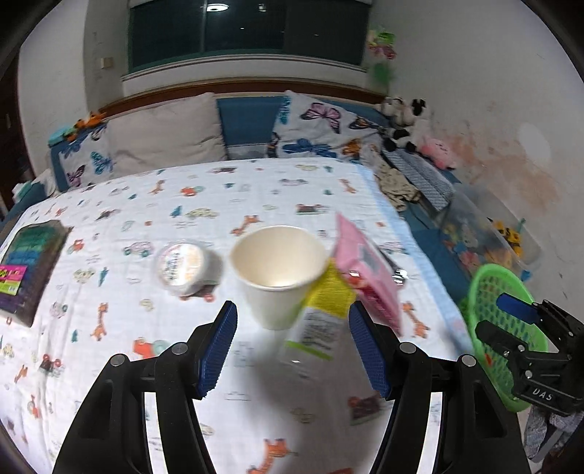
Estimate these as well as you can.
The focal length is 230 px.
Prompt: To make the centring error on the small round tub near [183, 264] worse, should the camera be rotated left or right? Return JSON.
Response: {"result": "right"}

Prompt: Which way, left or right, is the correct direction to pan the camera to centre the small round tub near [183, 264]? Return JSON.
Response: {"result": "left"}

